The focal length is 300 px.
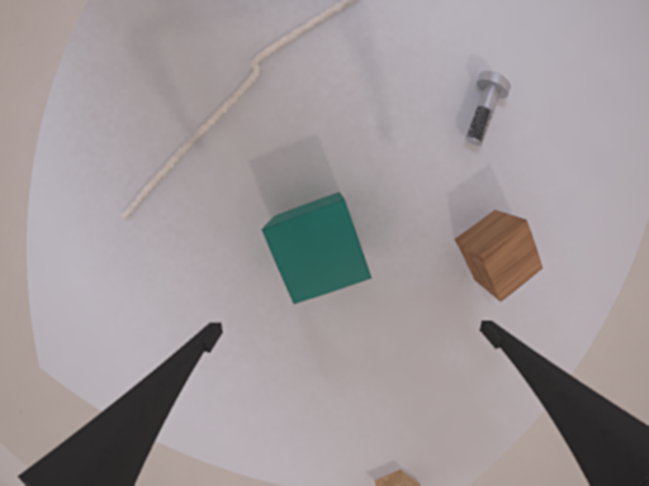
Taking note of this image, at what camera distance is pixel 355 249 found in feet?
0.480

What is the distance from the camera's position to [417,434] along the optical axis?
9.49 inches

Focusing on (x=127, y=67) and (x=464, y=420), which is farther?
(x=464, y=420)

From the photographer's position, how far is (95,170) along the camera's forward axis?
175 millimetres

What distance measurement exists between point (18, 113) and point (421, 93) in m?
1.567

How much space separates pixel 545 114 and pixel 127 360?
41.0 cm

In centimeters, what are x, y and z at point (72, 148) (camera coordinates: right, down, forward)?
(-20.2, -7.6, 16.9)

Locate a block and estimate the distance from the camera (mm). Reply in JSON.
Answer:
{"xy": [316, 248], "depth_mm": 146}

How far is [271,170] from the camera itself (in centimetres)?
17.8

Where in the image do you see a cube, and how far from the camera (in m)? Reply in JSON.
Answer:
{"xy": [500, 253], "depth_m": 0.153}

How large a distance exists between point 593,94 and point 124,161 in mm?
385

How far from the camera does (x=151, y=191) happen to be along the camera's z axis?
0.592ft

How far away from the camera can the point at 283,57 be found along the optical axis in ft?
0.524

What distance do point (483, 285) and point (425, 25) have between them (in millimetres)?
181

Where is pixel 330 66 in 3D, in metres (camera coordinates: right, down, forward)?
(0.004, -0.110, 0.162)

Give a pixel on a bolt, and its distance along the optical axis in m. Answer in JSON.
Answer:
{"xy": [487, 104], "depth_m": 0.151}

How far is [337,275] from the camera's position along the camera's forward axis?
0.150m

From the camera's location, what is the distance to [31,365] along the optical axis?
103.7 cm

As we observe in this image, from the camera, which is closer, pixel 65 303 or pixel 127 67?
pixel 127 67

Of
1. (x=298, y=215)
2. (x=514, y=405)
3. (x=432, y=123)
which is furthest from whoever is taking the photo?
(x=514, y=405)
